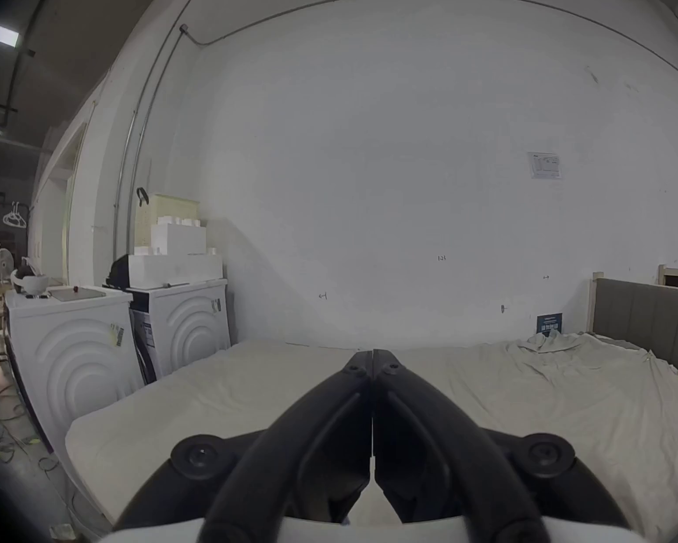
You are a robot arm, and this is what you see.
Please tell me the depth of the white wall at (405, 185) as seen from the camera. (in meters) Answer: 1.226 m, roughly.
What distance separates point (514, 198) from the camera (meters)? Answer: Depth: 1.061 m.
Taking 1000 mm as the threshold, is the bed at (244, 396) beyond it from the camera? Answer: no
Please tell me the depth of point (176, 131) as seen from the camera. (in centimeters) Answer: Looks like 173.0 cm.
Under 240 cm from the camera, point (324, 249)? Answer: yes
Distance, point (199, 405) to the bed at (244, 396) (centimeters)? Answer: roughly 16.4 cm
